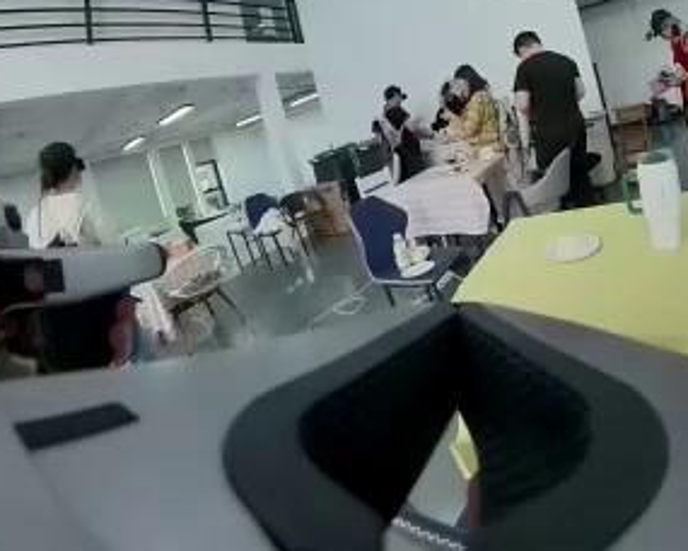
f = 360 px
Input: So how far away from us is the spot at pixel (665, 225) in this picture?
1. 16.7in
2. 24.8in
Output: 2.
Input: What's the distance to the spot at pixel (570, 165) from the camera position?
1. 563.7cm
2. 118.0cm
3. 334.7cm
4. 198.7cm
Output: 4.
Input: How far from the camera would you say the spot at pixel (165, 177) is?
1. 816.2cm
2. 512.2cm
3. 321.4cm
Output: 1.
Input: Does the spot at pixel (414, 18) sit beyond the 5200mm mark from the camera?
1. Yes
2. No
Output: 2.
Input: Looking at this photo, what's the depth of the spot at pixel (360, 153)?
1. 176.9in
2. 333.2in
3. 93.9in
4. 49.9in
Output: 1.
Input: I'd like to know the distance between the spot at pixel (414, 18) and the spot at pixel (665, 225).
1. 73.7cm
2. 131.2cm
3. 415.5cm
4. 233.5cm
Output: 3.
